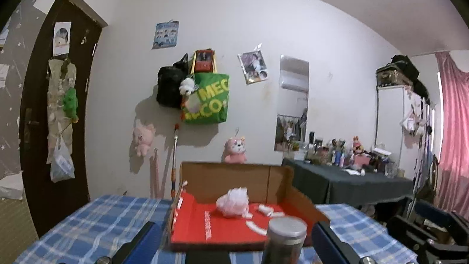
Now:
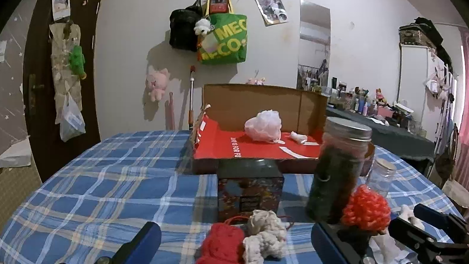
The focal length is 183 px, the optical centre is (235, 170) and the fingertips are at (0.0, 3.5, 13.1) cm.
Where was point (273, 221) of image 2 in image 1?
out of view
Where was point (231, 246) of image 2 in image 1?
out of view
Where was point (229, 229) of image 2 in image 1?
out of view
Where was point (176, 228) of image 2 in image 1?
out of view
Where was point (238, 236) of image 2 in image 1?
out of view
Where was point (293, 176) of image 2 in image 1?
[250, 254]
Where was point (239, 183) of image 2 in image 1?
out of view
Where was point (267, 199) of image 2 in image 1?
out of view
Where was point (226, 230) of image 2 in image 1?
out of view
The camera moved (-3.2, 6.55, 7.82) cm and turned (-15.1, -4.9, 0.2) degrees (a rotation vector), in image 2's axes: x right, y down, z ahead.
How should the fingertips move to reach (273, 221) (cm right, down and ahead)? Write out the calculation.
Match in image 1: out of view, so can't triangulate
Estimated depth ≈ 15.6 cm
Right of the camera ≈ 3.4 cm
Down from the camera ≈ 4.5 cm
From the fingertips = (right, down, depth) - fingertips = (3.4, 4.5, 15.6) - (0.0, 3.5, 13.1) = (3.4, 1.0, 2.5) cm
Is that point where the fingertips would close? no
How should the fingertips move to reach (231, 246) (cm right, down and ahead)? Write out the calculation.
Match in image 1: out of view, so can't triangulate
Estimated depth ≈ 14.5 cm
Right of the camera ≈ -0.3 cm
Down from the camera ≈ 6.3 cm
From the fingertips = (right, down, depth) - fingertips = (-0.3, 6.3, 14.5) - (0.0, 3.5, 13.1) = (-0.3, 2.8, 1.4) cm
Is that point where the fingertips would close? no
